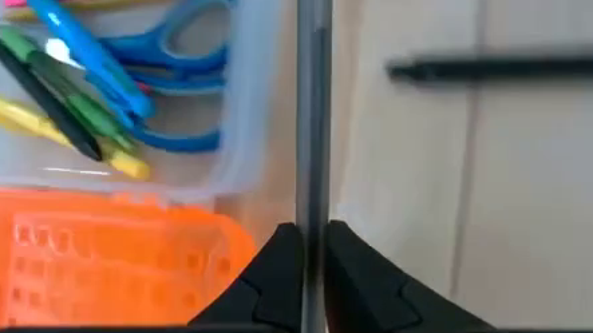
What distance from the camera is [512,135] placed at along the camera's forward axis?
0.15 meters

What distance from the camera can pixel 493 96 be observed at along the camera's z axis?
0.15 meters

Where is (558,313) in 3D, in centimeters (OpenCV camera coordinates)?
(8.1, 4.6, 13.7)

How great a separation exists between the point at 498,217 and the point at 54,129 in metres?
0.21

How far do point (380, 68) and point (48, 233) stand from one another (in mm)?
194

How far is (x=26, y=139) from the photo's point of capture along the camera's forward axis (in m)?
0.24

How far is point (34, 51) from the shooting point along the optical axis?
0.23 metres

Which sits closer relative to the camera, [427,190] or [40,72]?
[427,190]

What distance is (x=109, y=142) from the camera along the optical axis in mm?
200

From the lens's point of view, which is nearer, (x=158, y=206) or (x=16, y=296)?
(x=158, y=206)

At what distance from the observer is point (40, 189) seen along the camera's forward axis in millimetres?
190

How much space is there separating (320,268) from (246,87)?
0.08m

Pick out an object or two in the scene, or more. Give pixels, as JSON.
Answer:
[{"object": "thin grey pen", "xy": [312, 86]}]

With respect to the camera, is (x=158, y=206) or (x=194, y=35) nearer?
(x=158, y=206)

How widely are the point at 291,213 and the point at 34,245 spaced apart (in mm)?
158

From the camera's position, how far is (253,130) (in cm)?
15.7

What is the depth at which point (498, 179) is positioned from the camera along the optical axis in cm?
14.9

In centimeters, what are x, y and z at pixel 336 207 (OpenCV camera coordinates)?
(1.5, 1.6, 17.0)
